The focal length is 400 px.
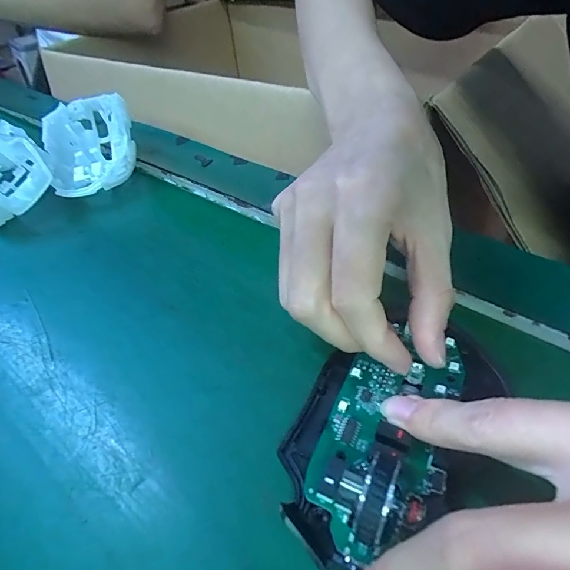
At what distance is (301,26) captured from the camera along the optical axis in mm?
277

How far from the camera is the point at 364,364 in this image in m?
0.174

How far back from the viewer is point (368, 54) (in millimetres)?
219

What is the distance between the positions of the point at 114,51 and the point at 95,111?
1.014 ft

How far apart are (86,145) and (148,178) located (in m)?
0.062

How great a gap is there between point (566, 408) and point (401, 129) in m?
0.118

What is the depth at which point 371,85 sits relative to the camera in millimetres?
203

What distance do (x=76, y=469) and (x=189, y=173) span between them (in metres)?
0.322

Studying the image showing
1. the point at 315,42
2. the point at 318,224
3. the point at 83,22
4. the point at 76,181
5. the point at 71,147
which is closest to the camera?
the point at 318,224

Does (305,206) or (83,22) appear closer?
(305,206)

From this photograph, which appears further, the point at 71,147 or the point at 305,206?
the point at 71,147

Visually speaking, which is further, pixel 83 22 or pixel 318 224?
pixel 83 22

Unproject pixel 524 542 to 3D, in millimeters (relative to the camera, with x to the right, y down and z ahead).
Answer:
(48, 52, 80)

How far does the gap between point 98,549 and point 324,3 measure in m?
0.538

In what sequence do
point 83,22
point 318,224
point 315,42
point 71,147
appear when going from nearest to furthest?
point 318,224, point 315,42, point 71,147, point 83,22

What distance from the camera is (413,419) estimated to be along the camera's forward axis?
0.141 metres

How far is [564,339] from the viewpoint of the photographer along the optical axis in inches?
7.26

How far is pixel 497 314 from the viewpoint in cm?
19.9

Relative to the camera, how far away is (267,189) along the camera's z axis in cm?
29.2

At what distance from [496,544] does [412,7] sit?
1.000ft

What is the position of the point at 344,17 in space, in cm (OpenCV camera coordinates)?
(3.7, -16.7, 24.7)

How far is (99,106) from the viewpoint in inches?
13.14

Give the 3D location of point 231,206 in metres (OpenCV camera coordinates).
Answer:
(-0.039, -0.058, 0.291)
